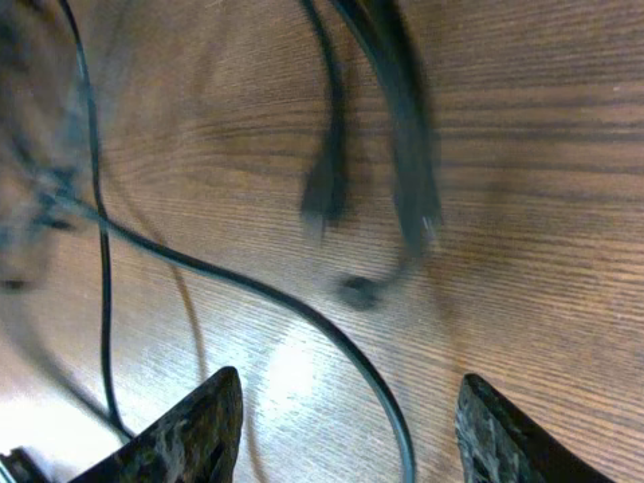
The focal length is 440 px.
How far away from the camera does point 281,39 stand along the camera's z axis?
0.226 metres

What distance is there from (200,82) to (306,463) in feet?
0.751

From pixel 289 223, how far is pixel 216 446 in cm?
15.5

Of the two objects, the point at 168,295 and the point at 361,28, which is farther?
the point at 168,295

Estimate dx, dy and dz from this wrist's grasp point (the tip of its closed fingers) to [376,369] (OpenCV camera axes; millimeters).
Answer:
(18, 22, 96)

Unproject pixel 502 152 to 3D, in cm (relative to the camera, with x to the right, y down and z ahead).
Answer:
(6.5, -3.2, 15.2)

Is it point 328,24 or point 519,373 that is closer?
point 519,373

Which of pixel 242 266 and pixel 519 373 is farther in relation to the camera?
pixel 242 266

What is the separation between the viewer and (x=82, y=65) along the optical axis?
1.299ft

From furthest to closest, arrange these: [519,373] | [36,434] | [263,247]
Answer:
[36,434]
[263,247]
[519,373]

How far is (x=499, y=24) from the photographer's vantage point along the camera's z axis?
0.151 metres

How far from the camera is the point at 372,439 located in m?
0.193

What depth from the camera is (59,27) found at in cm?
43.0

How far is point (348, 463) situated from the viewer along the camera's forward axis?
203 millimetres

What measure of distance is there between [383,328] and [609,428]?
0.291ft

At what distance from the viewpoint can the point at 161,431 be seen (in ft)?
0.222

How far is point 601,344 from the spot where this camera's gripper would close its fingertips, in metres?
0.090

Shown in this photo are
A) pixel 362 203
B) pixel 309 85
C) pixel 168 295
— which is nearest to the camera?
pixel 362 203

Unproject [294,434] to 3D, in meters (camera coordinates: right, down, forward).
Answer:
(-0.014, 0.100, 0.226)

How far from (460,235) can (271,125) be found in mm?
121

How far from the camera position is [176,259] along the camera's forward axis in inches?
11.74

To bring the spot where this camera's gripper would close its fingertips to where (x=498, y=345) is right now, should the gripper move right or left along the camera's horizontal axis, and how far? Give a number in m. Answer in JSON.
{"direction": "right", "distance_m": 0.058}

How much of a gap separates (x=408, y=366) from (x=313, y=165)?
0.339 feet

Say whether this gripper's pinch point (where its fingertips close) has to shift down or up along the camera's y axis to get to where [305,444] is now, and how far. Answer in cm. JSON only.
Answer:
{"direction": "down", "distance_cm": 6.9}

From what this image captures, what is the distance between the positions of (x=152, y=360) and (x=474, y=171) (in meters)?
0.268

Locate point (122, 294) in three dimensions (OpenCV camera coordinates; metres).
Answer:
(-0.156, 0.041, 0.352)

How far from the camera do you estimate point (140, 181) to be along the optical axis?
33.0 centimetres
